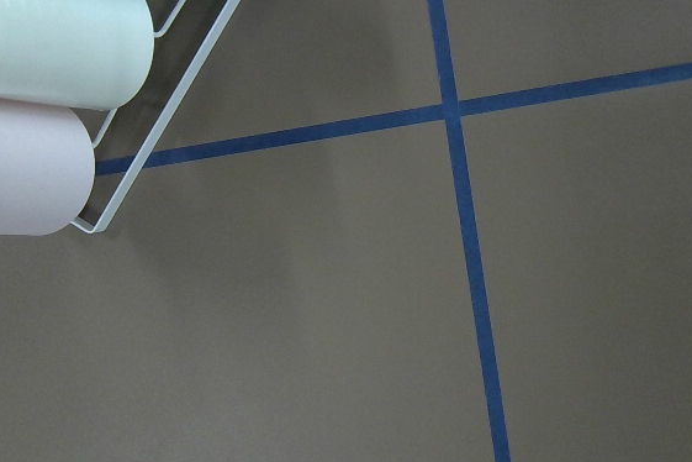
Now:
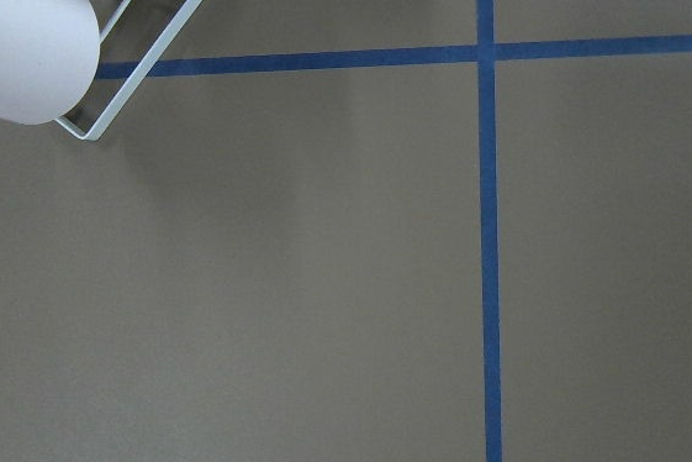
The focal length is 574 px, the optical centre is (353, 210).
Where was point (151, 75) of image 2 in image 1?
[147, 167]
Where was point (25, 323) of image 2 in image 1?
[56, 406]
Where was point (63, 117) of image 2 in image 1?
[74, 218]
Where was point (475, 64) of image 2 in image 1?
[443, 122]
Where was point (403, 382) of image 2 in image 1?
[412, 427]
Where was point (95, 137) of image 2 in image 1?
[102, 229]
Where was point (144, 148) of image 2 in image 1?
[148, 234]
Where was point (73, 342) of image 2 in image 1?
[102, 420]
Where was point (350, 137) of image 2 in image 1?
[335, 202]
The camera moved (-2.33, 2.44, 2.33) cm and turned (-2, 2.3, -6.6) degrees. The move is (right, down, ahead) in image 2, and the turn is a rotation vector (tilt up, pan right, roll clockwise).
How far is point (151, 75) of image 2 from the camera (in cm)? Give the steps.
Match in image 1: (147, 167)
Lens distortion: small
With the camera's turn undone = (147, 167) rotated by (2, -2.3, 6.6) degrees = (127, 121)
Shift in y = 121 - 75 = 46 px
Pixels from centre = 121 - 210 = -89 px
Depth = (focal length * move down - pixels from centre * move ahead) / shift = (574 * 2.44 - (-89) * 2.33) / 46 = (1400.56 - (-207.37)) / 46 = 1607.93 / 46 = 35.0 cm
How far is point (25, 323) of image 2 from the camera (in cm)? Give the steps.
Match in image 1: (56, 406)
Lens distortion: small
With the camera's turn undone = (56, 406) rotated by (2, -2.3, 6.6) degrees = (10, 351)
Shift in y = 351 - 323 = 28 px
Pixels from centre = 351 - 210 = 141 px
Depth = (focal length * move down - pixels from centre * move ahead) / shift = (574 * 2.44 - 141 * 2.33) / 28 = (1400.56 - 328.53) / 28 = 1072.03 / 28 = 38.3 cm
